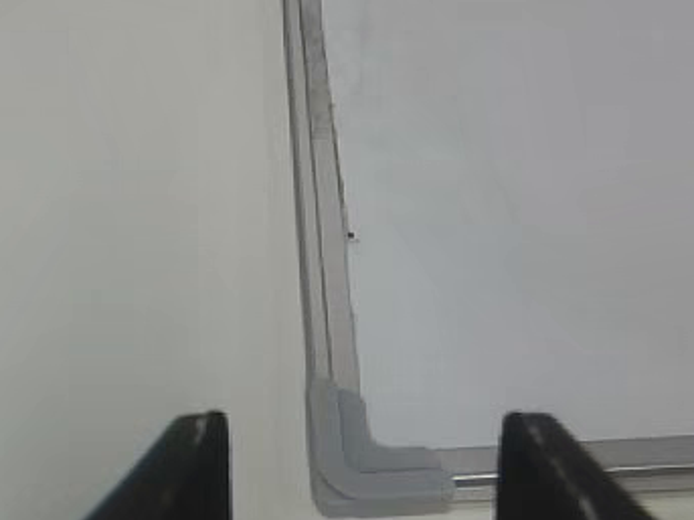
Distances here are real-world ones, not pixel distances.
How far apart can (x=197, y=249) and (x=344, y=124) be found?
0.300 feet

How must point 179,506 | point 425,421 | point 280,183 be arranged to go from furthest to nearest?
point 280,183, point 425,421, point 179,506

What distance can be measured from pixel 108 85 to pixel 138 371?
15.4cm

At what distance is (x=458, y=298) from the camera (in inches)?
15.46

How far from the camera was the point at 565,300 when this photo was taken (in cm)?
39.3

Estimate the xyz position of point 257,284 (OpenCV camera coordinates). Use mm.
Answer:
(-36, 10, 399)

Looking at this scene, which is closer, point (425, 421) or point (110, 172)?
point (425, 421)

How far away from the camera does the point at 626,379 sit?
1.226ft

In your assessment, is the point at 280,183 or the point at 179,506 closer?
the point at 179,506

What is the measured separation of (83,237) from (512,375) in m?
0.182

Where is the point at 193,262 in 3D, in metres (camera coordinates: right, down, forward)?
(-0.063, 0.001, 0.404)

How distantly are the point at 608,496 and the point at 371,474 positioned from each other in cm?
25.1

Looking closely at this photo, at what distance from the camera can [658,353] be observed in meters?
0.381

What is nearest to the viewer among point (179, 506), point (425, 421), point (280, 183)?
point (179, 506)

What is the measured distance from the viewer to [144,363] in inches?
14.83

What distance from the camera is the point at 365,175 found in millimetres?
429

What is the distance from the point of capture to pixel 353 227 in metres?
0.412

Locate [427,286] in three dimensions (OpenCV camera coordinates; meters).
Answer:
(0.032, 0.010, 0.395)

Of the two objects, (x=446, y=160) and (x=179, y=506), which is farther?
(x=446, y=160)

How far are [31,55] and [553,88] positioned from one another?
0.247 metres

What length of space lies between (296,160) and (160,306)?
0.091 m

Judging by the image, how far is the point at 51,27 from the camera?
482mm

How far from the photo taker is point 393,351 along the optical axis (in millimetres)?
378
